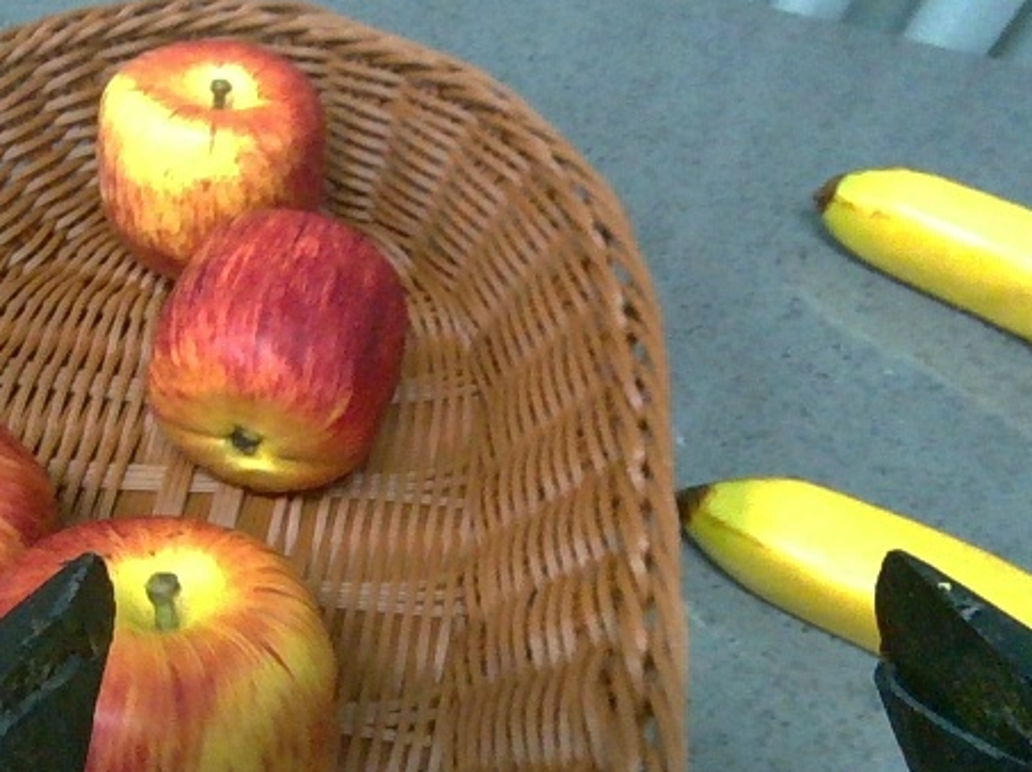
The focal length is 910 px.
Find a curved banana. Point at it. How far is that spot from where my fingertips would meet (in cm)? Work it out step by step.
Where the fingertips would meet: at (478, 570), depth ≈ 10.2 cm
Curved banana: at (998, 260), depth ≈ 33.7 cm
Forward = object depth - fingertip depth = 33.7 - 10.2 = 23.5 cm
Right of the fingertips ≈ 21.5 cm
Down from the fingertips ≈ -6.5 cm
Distance = √(forward² + right² + down²) = √(23.5² + 21.5² + (-6.5)²) = 32.5 cm
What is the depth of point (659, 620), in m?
0.19
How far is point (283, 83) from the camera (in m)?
0.27
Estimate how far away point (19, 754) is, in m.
0.08
